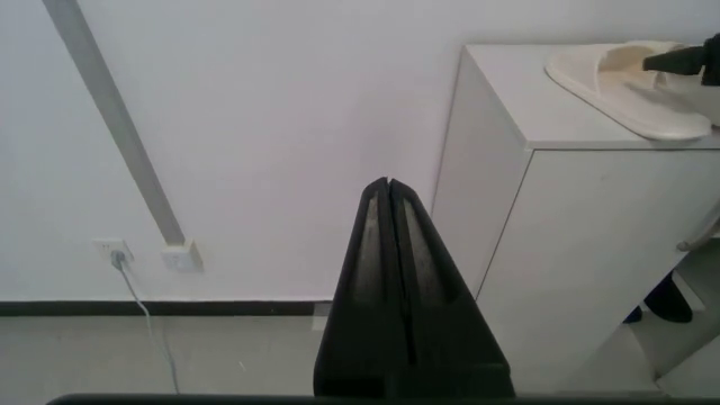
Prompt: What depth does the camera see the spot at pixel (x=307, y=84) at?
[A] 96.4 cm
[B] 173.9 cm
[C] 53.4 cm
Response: [C] 53.4 cm

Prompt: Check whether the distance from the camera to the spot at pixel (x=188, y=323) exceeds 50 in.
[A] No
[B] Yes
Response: [A] No

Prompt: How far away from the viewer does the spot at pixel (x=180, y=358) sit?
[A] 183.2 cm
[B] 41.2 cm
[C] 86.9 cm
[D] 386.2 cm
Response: [C] 86.9 cm

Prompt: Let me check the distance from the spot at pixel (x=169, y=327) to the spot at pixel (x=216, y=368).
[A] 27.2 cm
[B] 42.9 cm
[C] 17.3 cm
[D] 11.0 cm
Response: [C] 17.3 cm

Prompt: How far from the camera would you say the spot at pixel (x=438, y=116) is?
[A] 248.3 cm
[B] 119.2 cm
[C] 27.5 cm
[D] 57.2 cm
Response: [D] 57.2 cm

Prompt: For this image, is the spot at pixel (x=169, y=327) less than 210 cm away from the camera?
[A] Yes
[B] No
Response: [A] Yes

